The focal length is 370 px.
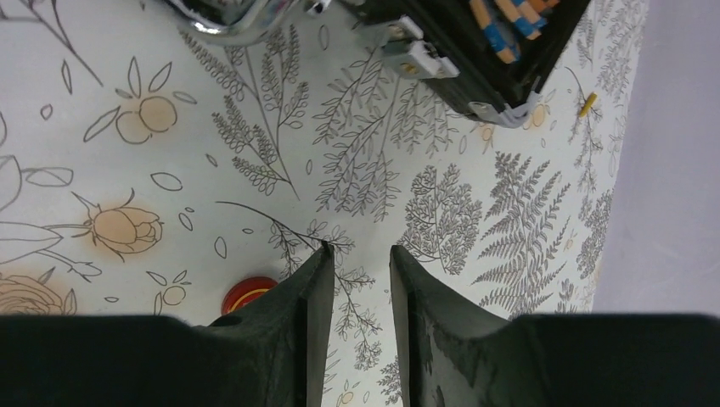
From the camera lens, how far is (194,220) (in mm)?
127

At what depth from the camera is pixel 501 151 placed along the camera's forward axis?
0.20 meters

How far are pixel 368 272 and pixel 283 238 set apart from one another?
0.165ft

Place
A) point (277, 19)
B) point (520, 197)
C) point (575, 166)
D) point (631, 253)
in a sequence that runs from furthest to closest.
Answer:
point (631, 253)
point (575, 166)
point (520, 197)
point (277, 19)

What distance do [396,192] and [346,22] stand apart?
2.96 inches

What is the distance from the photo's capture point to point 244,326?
7.0 cm

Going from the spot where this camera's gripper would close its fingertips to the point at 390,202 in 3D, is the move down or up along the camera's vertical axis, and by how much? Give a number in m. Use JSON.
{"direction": "up", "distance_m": 0.021}

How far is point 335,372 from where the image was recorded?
190 millimetres

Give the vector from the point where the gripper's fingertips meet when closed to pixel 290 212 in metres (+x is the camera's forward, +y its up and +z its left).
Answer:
(-0.003, 0.016, 0.028)

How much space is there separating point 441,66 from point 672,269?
296 millimetres

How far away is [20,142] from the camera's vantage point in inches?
3.80

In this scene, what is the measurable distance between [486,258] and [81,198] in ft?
0.67

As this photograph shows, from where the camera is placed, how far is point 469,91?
132 millimetres

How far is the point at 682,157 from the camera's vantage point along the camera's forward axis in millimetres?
256

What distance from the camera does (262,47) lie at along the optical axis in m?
0.12

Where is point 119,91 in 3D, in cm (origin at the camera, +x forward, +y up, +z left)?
(10.4, 3.3, 7.0)

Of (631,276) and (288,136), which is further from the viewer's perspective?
(631,276)

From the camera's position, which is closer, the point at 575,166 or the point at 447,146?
the point at 447,146

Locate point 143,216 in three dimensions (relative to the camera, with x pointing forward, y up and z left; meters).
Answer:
(0.118, -0.003, 0.071)

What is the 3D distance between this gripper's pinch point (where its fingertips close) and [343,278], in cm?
2.9

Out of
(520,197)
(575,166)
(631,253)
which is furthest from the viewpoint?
(631,253)

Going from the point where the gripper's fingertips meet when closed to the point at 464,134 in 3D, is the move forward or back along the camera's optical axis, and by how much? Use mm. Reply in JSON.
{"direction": "forward", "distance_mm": 34}

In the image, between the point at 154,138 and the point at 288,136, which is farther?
the point at 288,136

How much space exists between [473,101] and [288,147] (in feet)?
0.23

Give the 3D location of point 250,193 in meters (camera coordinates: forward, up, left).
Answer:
(0.135, 0.005, 0.042)

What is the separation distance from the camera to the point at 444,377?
0.176 feet
